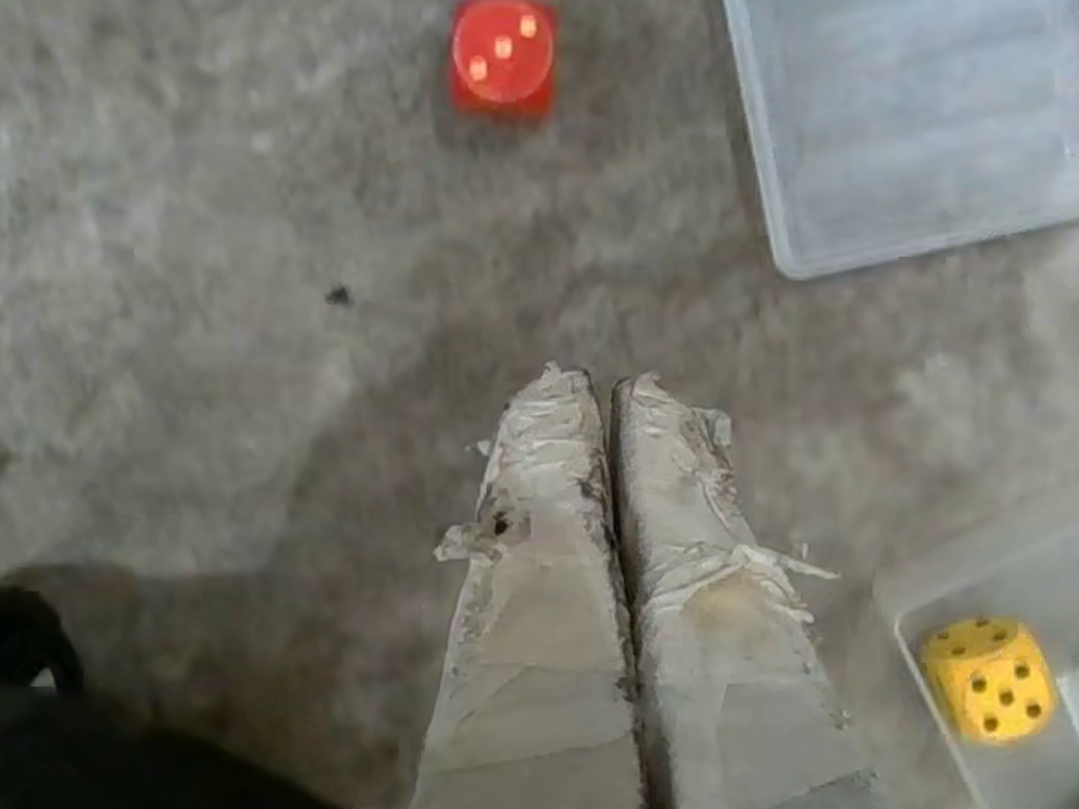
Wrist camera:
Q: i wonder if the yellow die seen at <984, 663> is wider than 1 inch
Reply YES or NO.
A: YES
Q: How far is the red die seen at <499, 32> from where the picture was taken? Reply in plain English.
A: Estimated at 17.2 inches.
